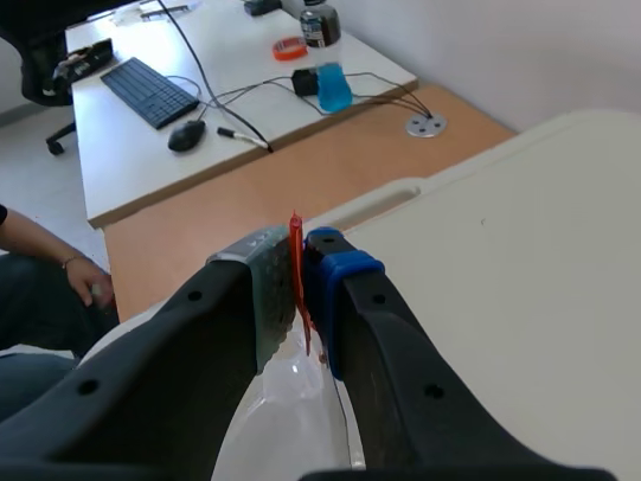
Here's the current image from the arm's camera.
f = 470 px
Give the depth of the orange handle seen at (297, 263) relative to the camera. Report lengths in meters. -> 0.122 m
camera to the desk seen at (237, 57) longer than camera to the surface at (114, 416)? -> Yes
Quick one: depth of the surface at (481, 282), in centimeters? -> 33.3 cm
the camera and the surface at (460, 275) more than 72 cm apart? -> No
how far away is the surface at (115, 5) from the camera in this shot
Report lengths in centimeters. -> 111.9 cm
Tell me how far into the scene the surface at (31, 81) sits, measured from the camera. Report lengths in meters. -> 2.203 m
